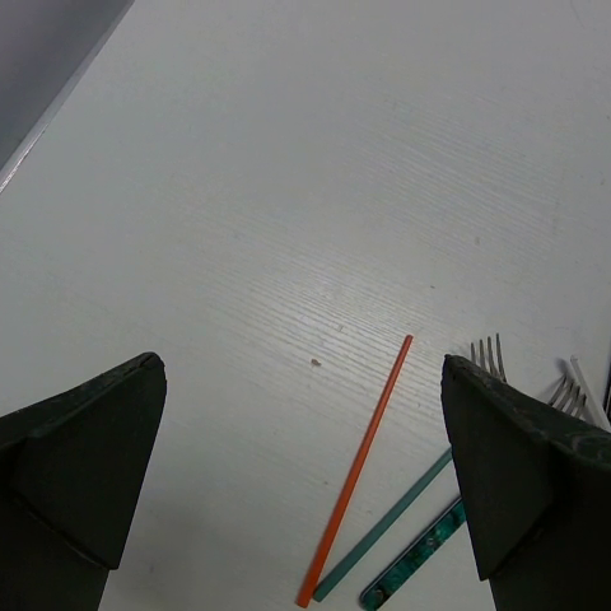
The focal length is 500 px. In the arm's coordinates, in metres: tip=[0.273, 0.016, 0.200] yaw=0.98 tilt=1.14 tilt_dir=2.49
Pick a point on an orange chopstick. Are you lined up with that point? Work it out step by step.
Orange chopstick: at (335, 521)
Going straight down, the gripper lands at: (273, 404)
Error right in the picture ≈ 0.042 m
Error up in the picture ≈ -0.073 m
Picture right, in the arm's axes = (cos(yaw), sin(yaw)) = (cos(0.98), sin(0.98)) = (0.557, 0.830)
Picture up, in the arm's axes = (-sin(yaw), cos(yaw)) = (-0.830, 0.557)
Move = error right · picture right + error up · picture up = 0.042 · (0.557, 0.830) + (-0.073) · (-0.830, 0.557) = (0.084, -0.006) m
New position = tip + move = (0.273, 0.016) + (0.084, -0.006) = (0.357, 0.010) m
Length of the move = √(0.084² + (-0.006)²) = 0.084 m
Lined up (within 0.02 m)? 0.084 ≥ 0.02, so no
